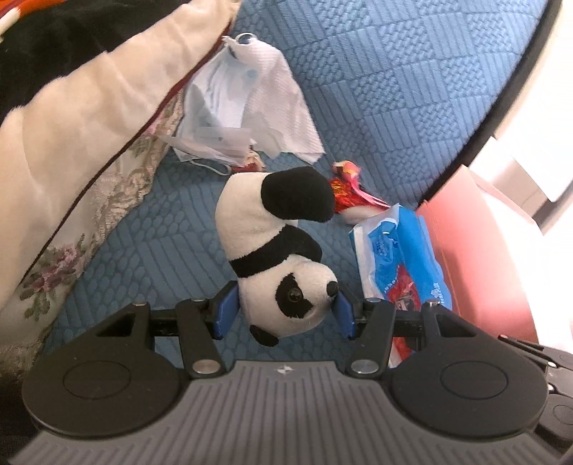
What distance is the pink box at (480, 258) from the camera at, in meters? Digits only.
0.259
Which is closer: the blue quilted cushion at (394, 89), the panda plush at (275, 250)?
panda plush
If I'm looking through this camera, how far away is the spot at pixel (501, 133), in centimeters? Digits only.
30.1
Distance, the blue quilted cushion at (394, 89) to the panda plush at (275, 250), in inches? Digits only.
11.2
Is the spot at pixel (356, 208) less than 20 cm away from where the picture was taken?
No.
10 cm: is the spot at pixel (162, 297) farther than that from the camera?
Yes.
